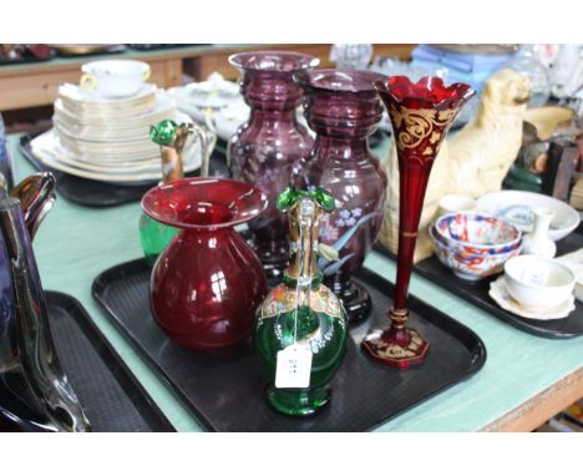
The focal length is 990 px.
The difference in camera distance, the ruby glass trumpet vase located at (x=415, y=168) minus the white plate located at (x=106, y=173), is -0.480 meters.
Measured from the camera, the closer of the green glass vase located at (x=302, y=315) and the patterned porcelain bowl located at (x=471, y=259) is the green glass vase.
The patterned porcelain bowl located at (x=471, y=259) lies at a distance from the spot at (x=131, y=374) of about 0.473 meters.
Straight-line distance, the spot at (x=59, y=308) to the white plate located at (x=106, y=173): 0.378 meters.
